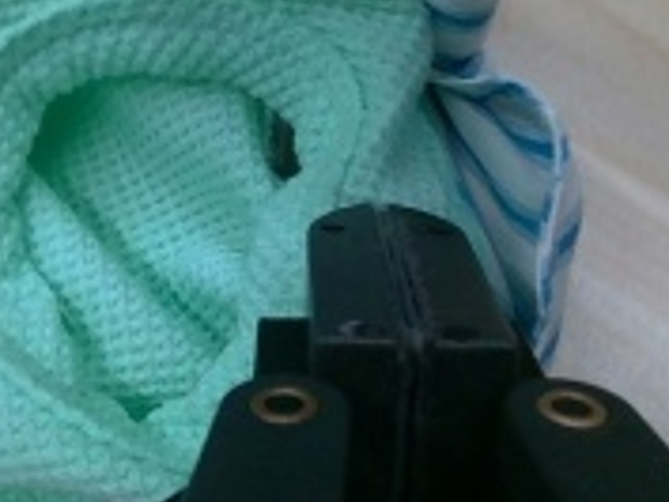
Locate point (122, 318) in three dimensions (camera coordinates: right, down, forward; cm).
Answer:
(-2.6, 0.8, 10.0)

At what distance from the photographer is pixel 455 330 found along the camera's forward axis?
7.4 cm

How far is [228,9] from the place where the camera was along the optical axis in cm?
10.1

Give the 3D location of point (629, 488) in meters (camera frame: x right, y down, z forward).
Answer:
(0.021, 0.017, 0.060)

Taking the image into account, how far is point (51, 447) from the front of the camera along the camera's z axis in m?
0.09

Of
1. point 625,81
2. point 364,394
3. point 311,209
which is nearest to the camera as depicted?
point 364,394

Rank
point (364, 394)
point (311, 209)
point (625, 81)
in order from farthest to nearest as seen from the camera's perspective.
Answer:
point (625, 81) → point (311, 209) → point (364, 394)

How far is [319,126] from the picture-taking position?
10.0 centimetres

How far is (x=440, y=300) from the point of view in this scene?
7.8 cm

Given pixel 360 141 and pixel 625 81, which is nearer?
pixel 360 141

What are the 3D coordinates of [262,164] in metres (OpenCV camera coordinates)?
(-0.009, -0.011, 0.104)

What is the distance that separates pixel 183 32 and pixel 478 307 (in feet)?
0.17

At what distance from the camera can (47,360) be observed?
3.82 inches

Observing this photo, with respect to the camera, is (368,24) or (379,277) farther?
(368,24)

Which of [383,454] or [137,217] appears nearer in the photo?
[383,454]

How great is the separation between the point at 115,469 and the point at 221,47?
0.171 ft

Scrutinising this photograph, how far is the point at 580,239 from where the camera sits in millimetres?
139

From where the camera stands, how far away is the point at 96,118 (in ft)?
0.36

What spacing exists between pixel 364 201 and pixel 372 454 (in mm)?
33

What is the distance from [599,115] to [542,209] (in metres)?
0.06

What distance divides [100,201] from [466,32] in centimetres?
5.3

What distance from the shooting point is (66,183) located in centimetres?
11.2

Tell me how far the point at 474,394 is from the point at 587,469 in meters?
0.01
